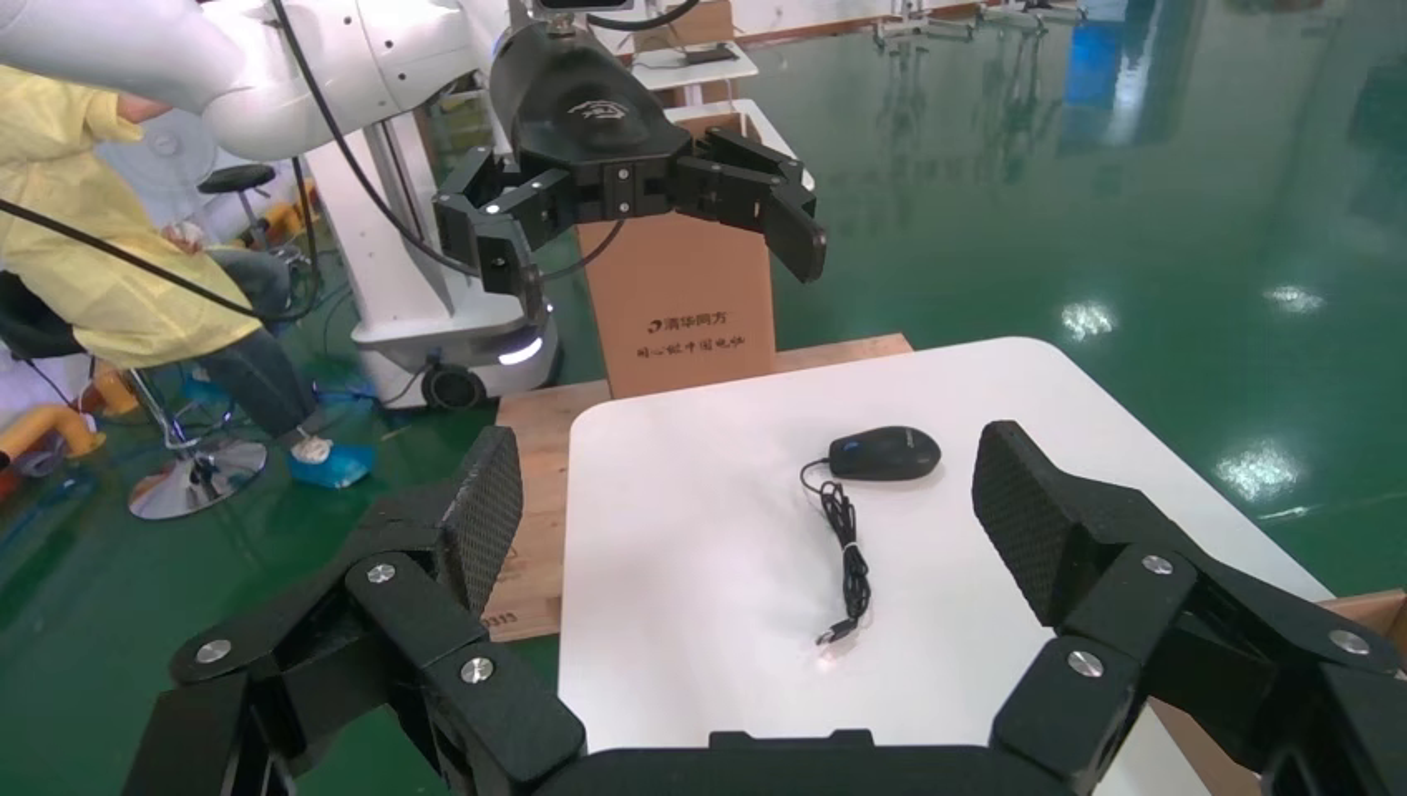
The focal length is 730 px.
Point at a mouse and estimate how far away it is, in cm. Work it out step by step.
Position in the image: (885, 451)
Edge pixels: (828, 454), (939, 454)
Size in pixels = 939 - 828 = 111 px
Actual size ~ 10.4 cm
Distance = focal length * actual size / size in pixels = 730 * 10.4 / 111 = 68.4 cm
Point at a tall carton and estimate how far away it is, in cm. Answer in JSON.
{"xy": [682, 309], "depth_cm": 155.2}
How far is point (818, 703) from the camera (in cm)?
49.9
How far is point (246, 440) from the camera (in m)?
2.372
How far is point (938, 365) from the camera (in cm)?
83.7
